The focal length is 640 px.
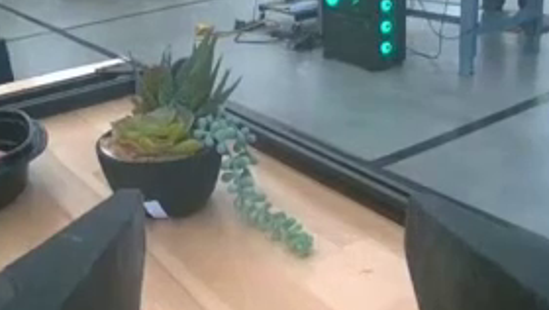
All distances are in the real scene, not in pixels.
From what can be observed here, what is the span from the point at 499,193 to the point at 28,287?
2163 millimetres

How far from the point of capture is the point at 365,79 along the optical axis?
3.162 metres

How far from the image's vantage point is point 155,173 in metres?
0.472

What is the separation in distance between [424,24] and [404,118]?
3.444ft

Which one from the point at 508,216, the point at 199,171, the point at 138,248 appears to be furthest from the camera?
the point at 508,216

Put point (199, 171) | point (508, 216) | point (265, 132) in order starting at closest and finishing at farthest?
point (199, 171)
point (265, 132)
point (508, 216)

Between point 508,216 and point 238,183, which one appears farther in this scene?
point 508,216

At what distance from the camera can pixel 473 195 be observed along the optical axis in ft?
6.869

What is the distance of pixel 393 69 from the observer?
3.259 meters

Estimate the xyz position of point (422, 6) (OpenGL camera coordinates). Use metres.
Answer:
(0.773, 0.785, -3.421)

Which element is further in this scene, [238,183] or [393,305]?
[238,183]

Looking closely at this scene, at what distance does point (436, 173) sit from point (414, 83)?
93.8 cm

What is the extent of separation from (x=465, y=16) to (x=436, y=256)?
3.104m

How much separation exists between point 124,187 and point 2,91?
1.299 feet

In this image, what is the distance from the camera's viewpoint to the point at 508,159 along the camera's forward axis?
2.322 m

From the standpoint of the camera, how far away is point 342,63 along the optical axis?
3378 millimetres

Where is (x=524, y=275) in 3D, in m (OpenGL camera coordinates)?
(0.029, -0.014, -0.078)

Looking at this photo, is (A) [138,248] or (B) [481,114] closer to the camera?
(A) [138,248]

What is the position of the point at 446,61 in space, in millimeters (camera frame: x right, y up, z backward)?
(869, 480, -3339)

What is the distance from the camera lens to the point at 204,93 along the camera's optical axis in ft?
1.686

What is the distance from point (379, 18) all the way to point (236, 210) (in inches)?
108.77

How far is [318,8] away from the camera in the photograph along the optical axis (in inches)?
135.06

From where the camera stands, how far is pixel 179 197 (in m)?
0.487
